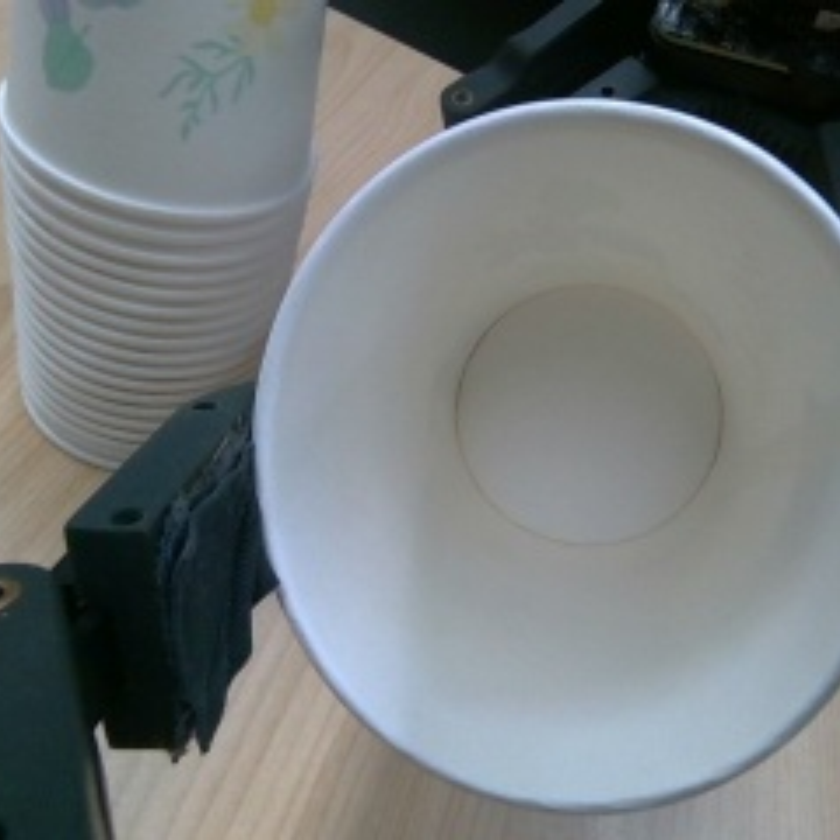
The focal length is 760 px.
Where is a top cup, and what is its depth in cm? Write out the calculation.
Position in the image: (159, 89)
Edge pixels: (8, 103), (313, 103)
Size in the image = 313 - 8 = 305 px
Actual size ≈ 6.3 cm
Depth = focal length · actual size / size in the image = 760 · 6.3 / 305 = 15.7 cm
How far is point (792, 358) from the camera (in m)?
0.093
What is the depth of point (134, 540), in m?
0.067
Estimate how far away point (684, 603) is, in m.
0.099
